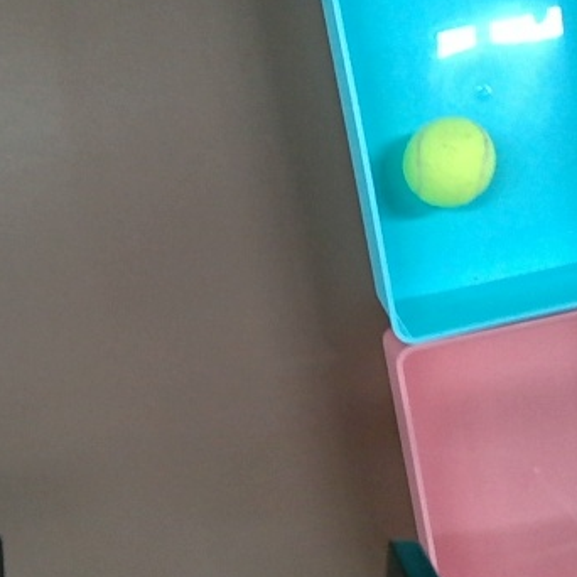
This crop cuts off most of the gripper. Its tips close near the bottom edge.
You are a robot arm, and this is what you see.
Which way to the tennis ball from the tool tip, left or right? The answer is right.
